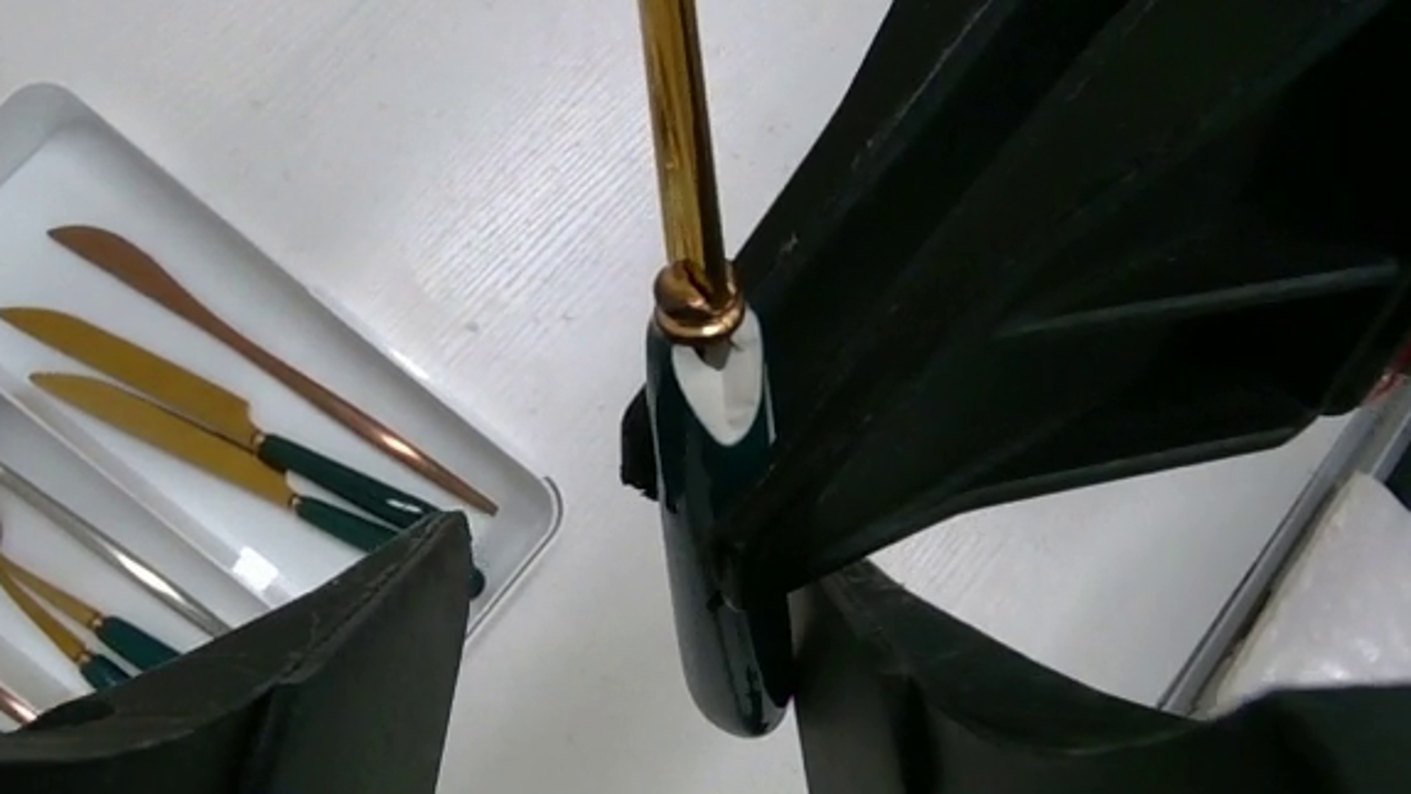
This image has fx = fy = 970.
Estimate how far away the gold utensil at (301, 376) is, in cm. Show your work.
Real size ≈ 20.0 cm
Endpoints: (71, 227), (486, 495)
Size in the image = √((486 - 71)² + (495 - 227)²) = 494 px
Depth = focal length × real size / size in the image = 970 × 20.0 / 494 = 39.3 cm
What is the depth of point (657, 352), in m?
0.092
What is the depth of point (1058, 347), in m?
0.103
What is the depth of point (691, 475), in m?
0.097
